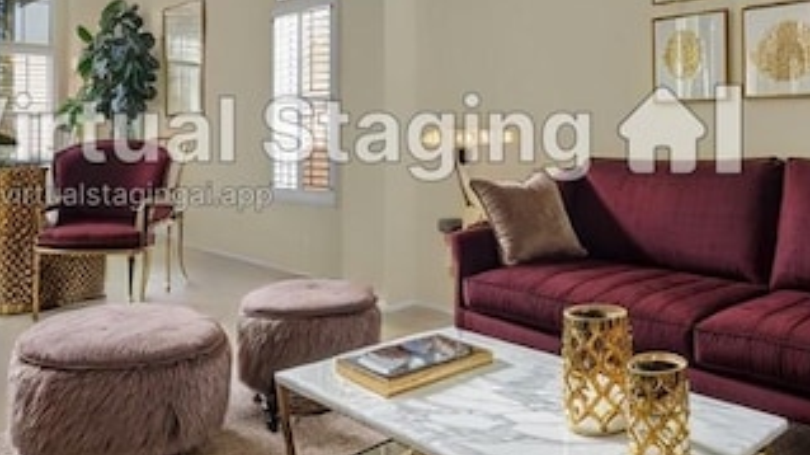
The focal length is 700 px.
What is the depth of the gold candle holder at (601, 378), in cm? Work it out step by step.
Edges: (596, 303), (596, 436)
Physical size: about 29.2 cm
Size in the image = 436 - 303 = 133 px
Depth = focal length * physical size / size in the image = 700 * 29.2 / 133 = 153.7 cm
